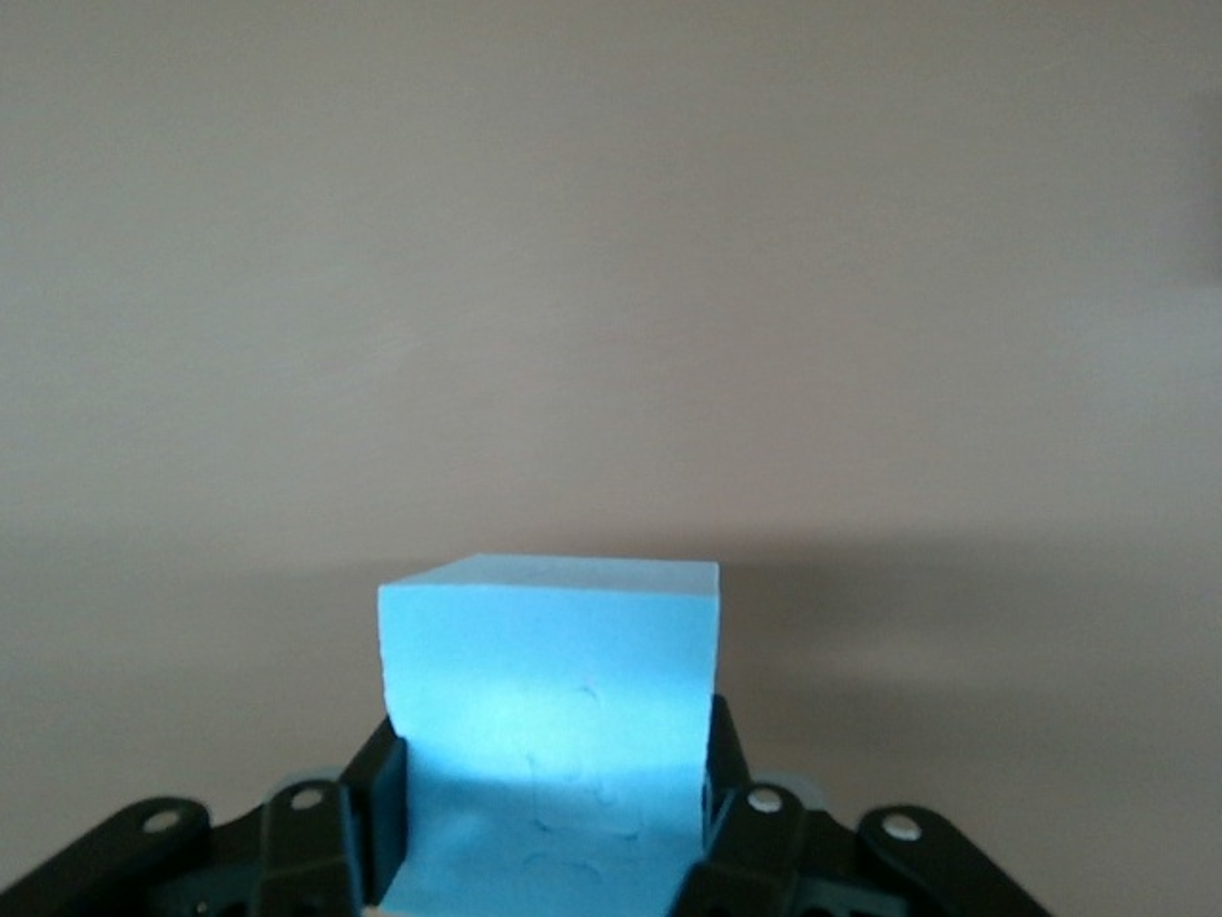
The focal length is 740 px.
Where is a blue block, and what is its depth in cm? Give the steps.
Position in the image: (548, 679)
Edges: (403, 736), (707, 736)
Span in the image = 707 - 403 = 304 px
Actual span ≈ 5.4 cm
Distance = focal length × actual span / span in the image = 740 × 5.4 / 304 = 13.1 cm
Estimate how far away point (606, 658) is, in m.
0.127
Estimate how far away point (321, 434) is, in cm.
24.5
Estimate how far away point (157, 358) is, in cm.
24.4
